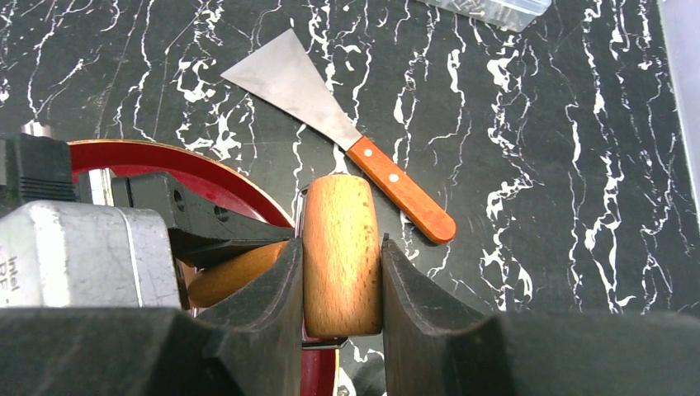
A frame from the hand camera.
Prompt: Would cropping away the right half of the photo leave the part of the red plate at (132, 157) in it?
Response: yes

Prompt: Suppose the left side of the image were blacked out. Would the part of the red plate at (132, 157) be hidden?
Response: yes

